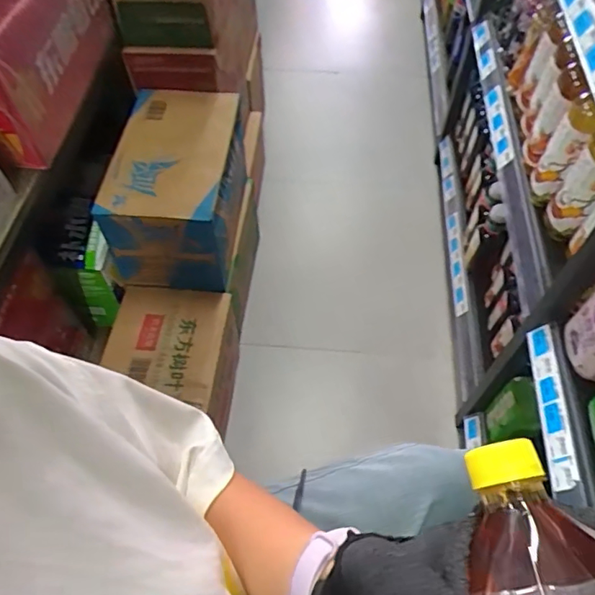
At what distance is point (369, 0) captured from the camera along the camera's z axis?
6.945ft

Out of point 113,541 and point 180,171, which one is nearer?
point 113,541

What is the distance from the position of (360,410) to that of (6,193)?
0.935m

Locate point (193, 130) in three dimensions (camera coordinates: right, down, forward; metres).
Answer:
(-0.212, -0.340, 1.021)

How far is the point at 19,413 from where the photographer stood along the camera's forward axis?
0.724ft

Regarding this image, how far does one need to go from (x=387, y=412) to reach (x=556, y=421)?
0.612 m

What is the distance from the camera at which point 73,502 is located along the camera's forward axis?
0.232 meters

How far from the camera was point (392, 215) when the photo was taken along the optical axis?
5.219ft

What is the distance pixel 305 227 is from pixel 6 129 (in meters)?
1.071

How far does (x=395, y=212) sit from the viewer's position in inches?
62.54

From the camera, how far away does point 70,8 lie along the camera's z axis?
780mm

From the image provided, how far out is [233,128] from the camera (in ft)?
3.341

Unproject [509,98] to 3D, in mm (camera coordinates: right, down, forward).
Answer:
(434, -407, 1027)

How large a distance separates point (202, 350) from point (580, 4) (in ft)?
2.734

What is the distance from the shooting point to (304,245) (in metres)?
1.677

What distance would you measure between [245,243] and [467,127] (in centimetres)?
70.0

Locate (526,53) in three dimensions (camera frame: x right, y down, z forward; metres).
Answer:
(0.449, -0.477, 0.982)

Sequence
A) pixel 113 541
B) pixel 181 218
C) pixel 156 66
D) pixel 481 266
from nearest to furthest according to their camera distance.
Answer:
1. pixel 113 541
2. pixel 181 218
3. pixel 156 66
4. pixel 481 266

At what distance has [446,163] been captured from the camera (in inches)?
58.07

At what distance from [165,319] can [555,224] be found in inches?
29.30

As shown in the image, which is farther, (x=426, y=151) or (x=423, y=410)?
(x=426, y=151)

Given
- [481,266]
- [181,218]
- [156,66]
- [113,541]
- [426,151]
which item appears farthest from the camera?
[426,151]

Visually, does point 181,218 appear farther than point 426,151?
No
